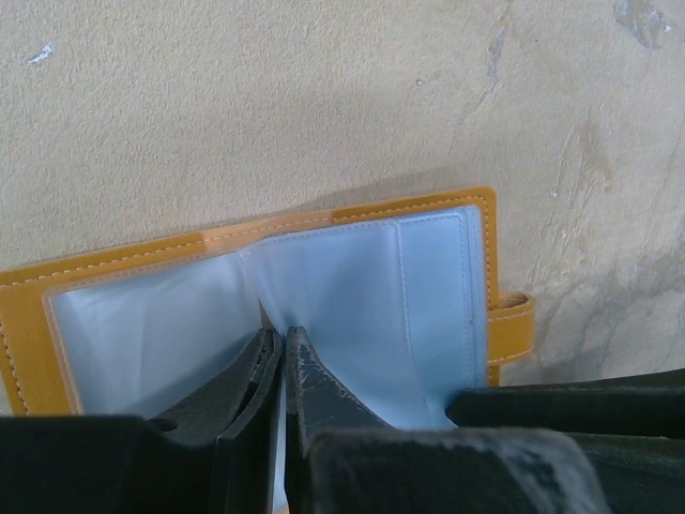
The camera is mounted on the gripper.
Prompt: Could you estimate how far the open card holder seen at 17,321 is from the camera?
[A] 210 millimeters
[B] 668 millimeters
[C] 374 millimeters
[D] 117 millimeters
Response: D

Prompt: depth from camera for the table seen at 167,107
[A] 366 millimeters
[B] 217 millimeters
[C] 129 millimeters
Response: C

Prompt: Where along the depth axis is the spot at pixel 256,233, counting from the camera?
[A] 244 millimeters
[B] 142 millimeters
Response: B

